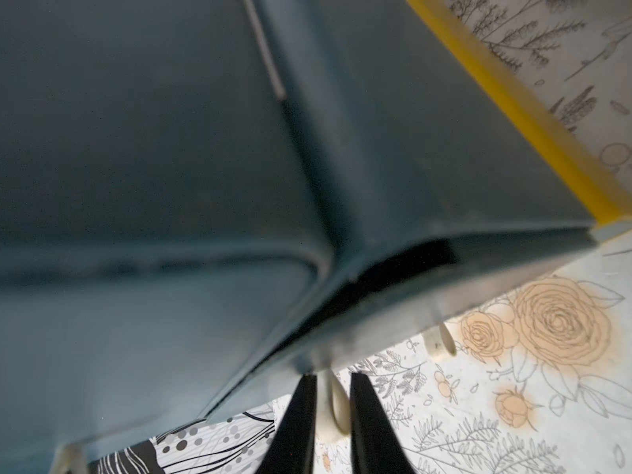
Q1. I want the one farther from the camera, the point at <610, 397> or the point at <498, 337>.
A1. The point at <498, 337>.

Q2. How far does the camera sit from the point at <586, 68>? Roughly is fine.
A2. 11 centimeters.

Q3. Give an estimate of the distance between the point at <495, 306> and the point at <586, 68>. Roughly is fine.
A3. 12 centimeters.

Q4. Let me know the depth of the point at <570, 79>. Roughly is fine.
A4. 12 centimeters.

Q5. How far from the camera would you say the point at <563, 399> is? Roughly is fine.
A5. 13 centimeters.

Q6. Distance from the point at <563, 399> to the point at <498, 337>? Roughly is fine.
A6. 4 centimeters.

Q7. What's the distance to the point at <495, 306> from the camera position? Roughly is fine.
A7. 15 centimeters.

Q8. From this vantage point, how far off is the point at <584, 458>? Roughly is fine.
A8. 12 centimeters.

